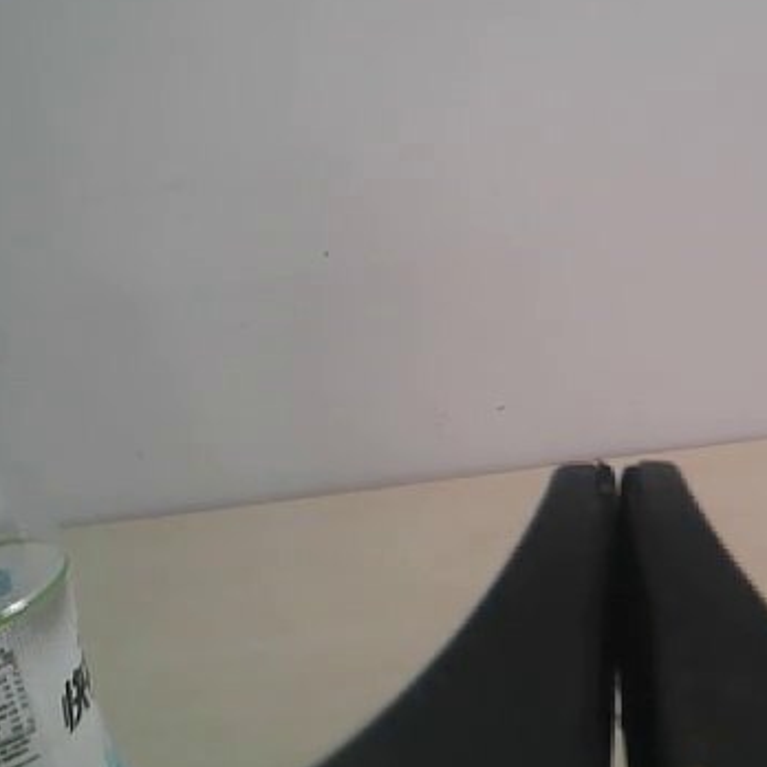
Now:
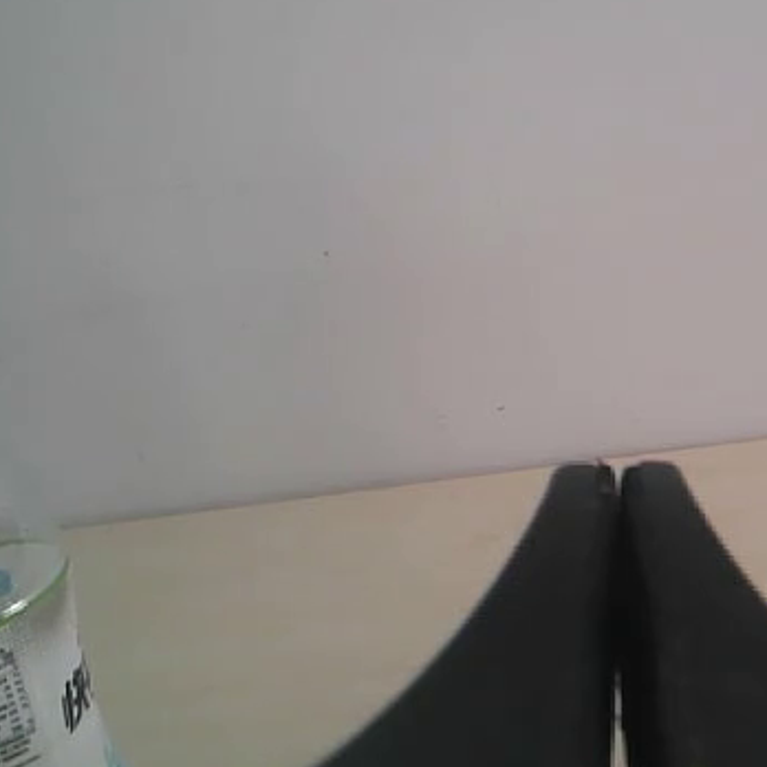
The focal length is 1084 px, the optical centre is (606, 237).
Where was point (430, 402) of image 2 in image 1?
[431, 401]
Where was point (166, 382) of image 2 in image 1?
[166, 381]
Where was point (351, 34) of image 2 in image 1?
[352, 33]
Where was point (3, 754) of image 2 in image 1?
[3, 754]
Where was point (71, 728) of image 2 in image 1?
[71, 728]
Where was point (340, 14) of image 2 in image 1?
[341, 13]
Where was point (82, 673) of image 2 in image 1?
[82, 673]
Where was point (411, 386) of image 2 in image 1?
[411, 386]
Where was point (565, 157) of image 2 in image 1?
[566, 156]
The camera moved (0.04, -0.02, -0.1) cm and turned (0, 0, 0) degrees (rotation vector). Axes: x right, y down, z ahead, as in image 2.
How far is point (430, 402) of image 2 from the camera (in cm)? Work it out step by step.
Match in image 1: (431, 401)
Lens distortion: small
With the camera's turn undone = (431, 401) rotated by (0, 0, 0) degrees = (431, 401)
Disparity in x = 431 − 430 = 1 px, too small to triangulate
Estimated depth ≈ 72.6 cm
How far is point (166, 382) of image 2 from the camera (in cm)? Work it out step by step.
Match in image 1: (166, 381)
Lens distortion: small
With the camera's turn undone = (166, 381) rotated by (0, 0, 0) degrees = (166, 381)
Disparity in y = 381 − 382 = -1 px, too small to triangulate
Estimated depth ≈ 71.0 cm
